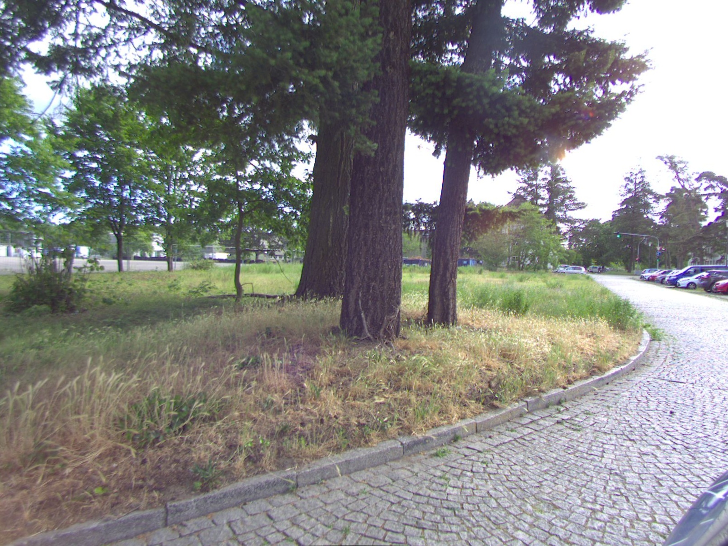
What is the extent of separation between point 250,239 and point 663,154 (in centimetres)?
8518

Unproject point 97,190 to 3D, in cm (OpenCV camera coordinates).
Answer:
(-1373, -409, 2299)

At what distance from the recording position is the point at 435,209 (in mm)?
7815

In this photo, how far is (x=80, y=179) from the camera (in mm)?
21044

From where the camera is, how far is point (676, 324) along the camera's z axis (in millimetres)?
12535

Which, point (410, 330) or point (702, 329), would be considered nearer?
point (410, 330)

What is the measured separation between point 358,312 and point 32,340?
4440 mm

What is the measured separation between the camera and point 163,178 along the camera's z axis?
2494cm

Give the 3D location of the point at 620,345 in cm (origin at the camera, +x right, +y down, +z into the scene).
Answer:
(432, 117, 768)

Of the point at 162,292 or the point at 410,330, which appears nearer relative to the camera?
the point at 410,330

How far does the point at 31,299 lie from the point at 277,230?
17.3 feet

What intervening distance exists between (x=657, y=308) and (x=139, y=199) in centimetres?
2436

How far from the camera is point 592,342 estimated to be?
761cm

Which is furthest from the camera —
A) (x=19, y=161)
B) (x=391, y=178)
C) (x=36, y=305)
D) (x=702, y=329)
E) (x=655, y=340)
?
(x=19, y=161)

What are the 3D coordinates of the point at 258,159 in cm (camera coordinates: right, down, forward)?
(-101, -104, 429)

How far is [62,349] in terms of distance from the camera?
203 inches

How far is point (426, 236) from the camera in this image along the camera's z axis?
8340 millimetres

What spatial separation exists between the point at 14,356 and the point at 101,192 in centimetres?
2110

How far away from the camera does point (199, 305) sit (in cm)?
905

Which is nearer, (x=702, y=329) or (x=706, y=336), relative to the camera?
(x=706, y=336)

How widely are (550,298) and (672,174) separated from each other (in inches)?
2871

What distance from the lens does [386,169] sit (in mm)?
5379

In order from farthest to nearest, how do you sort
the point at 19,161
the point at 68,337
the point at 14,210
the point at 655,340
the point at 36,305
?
the point at 14,210
the point at 19,161
the point at 655,340
the point at 36,305
the point at 68,337
